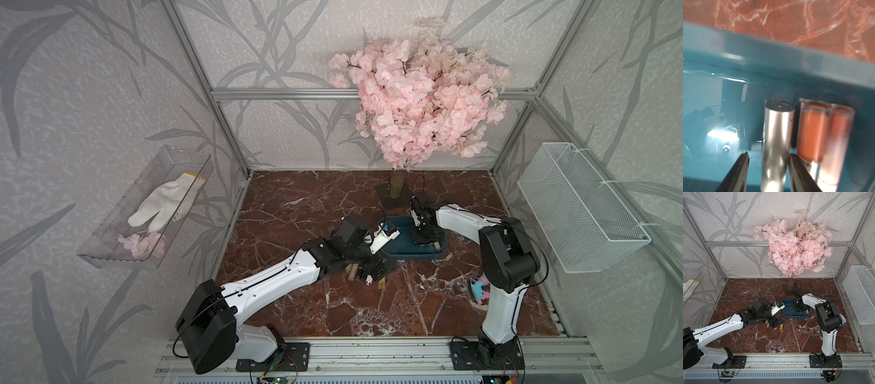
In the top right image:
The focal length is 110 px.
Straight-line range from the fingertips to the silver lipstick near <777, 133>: 32 millimeters.
